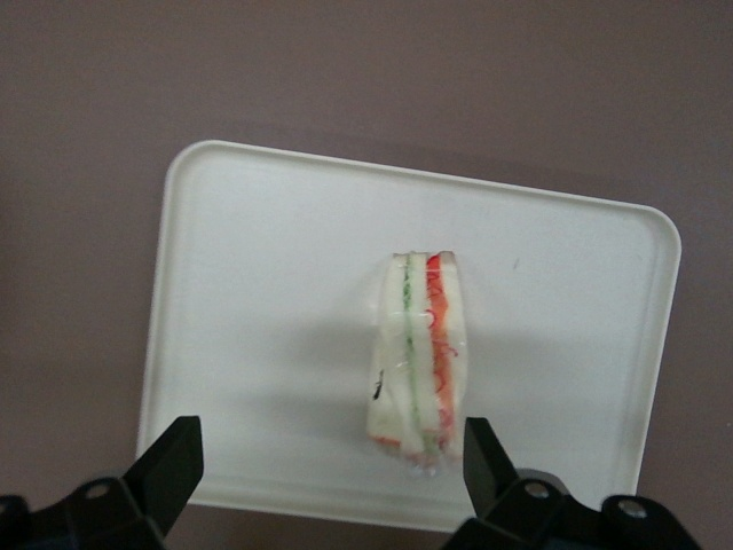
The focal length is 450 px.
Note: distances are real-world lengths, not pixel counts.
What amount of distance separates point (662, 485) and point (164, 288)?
414 mm

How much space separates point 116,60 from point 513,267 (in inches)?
12.74

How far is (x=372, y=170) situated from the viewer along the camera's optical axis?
1.061 ft

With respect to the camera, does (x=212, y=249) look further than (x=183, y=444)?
Yes

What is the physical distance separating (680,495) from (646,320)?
0.145m

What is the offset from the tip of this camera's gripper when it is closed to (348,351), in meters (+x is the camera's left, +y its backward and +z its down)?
(0.003, -0.169, 0.000)

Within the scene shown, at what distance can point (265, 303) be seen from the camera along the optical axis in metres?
0.327

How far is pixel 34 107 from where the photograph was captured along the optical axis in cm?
31.3

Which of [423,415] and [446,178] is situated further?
[446,178]

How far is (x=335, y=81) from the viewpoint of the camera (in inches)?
12.57

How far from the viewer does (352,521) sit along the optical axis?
34.3cm

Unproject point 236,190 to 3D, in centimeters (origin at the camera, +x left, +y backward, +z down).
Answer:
(9.6, -32.0, -6.5)

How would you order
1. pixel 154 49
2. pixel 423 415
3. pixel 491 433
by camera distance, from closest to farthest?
pixel 491 433
pixel 423 415
pixel 154 49

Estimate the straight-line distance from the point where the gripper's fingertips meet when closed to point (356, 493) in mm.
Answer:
208

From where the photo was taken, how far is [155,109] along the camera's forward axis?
316 millimetres

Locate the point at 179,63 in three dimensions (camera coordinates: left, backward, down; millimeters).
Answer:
(136, -315, -155)

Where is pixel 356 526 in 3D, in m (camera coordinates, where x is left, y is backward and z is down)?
(0.010, -0.344, 0.191)

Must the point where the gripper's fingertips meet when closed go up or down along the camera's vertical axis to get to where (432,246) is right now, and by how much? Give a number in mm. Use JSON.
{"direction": "up", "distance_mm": 78}

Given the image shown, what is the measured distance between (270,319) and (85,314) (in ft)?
0.448

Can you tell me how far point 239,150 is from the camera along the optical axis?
317mm

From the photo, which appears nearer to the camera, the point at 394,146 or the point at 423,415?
the point at 423,415

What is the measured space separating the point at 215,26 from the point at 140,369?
255 millimetres

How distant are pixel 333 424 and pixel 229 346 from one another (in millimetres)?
97

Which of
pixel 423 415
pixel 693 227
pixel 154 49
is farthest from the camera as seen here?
pixel 693 227

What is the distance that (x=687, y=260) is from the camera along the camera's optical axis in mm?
338

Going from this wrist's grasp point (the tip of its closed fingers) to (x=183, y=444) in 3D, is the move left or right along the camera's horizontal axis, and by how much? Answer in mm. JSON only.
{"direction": "left", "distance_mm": 45}

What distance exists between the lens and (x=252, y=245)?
1.061 feet
